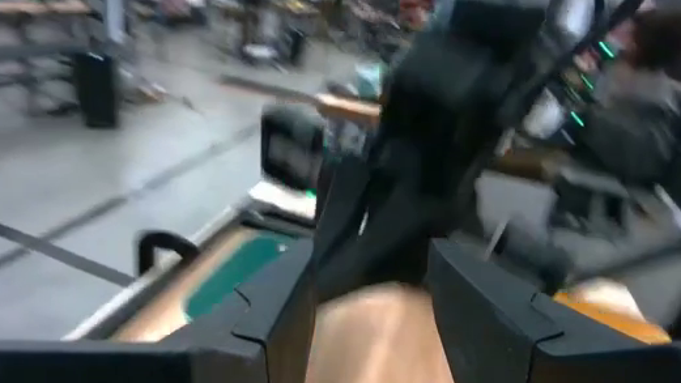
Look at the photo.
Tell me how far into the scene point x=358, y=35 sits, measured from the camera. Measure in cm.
568.1

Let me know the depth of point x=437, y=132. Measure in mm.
217

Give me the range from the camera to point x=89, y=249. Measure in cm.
202.1

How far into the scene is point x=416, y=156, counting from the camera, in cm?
23.0

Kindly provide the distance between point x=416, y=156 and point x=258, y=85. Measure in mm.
5379

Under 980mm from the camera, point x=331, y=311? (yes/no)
Yes

